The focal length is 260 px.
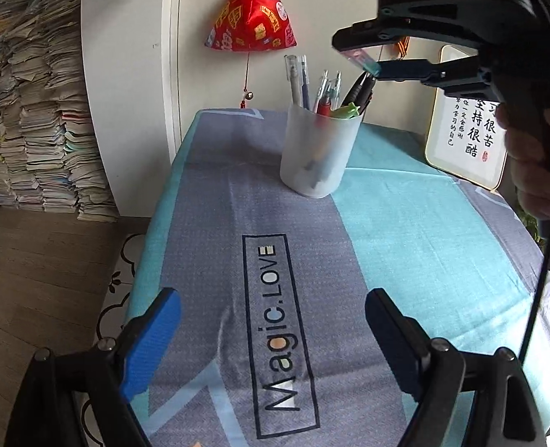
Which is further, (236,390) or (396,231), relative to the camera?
(396,231)

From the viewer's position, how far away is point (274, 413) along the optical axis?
0.407ft

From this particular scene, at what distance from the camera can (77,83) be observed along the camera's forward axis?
1.661 feet

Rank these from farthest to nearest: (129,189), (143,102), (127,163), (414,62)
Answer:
(129,189), (127,163), (143,102), (414,62)

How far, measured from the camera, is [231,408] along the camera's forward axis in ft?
0.404

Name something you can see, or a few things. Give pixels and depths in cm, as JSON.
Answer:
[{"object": "frosted pen cup", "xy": [319, 151], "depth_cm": 23.7}]

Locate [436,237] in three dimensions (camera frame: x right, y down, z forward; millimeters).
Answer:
(187, 17, 255)

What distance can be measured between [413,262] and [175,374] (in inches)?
8.85

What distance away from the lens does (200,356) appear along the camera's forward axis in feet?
0.473

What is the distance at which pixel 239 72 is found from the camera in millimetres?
559

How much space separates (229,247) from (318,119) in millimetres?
136

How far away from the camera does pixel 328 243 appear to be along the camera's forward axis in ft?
0.750

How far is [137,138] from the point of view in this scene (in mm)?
599

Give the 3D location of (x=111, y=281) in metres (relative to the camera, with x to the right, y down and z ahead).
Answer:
(-0.531, 0.190, 0.702)

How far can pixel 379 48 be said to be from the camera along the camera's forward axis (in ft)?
1.682

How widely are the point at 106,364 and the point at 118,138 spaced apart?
27.93 inches

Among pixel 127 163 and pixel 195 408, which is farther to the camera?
pixel 127 163

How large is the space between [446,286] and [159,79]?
0.661 m
